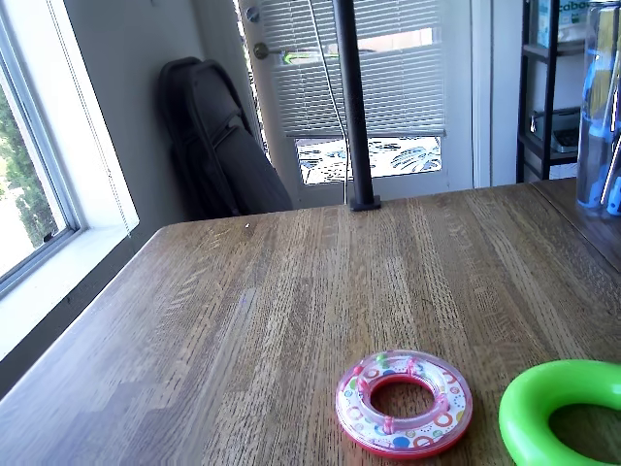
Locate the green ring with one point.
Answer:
[562,413]

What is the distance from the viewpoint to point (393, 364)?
39.3 centimetres

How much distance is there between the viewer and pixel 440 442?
0.327 meters

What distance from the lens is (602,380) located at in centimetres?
33.0

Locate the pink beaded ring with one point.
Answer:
(405, 405)
